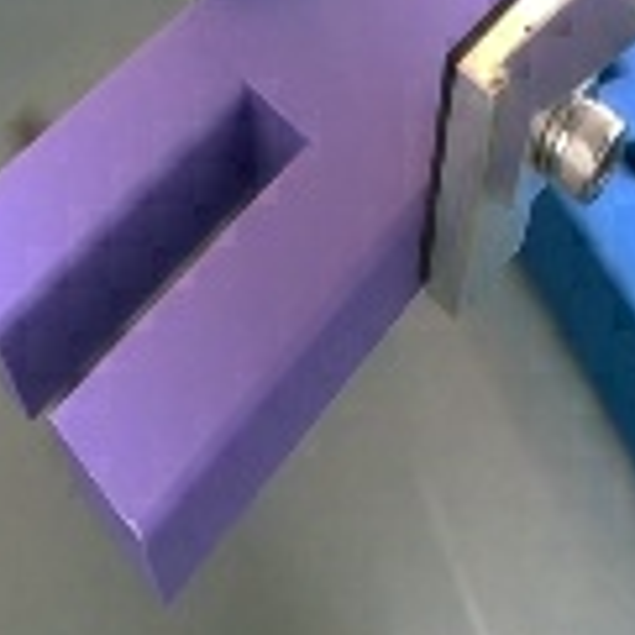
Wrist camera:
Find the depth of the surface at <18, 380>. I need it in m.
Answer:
0.12
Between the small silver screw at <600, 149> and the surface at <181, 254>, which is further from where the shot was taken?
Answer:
surface at <181, 254>
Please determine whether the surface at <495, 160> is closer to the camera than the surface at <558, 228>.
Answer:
yep
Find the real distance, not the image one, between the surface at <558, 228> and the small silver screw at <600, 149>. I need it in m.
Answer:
0.24
